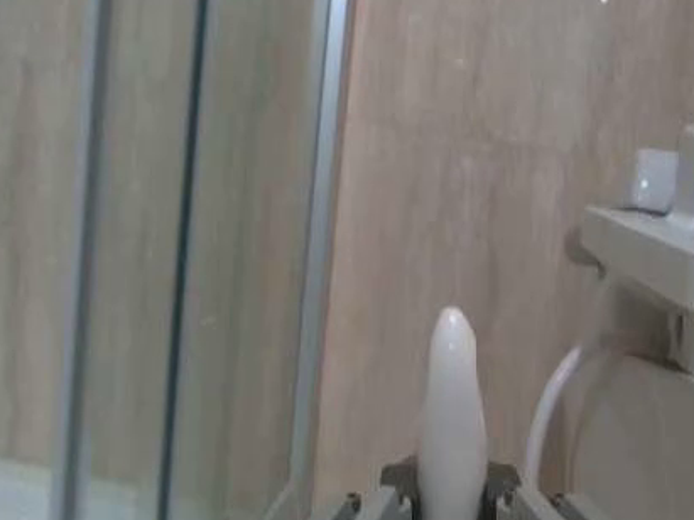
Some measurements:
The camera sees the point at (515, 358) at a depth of 760 millimetres.
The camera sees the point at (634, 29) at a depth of 741 millimetres.
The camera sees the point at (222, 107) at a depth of 504 millimetres.
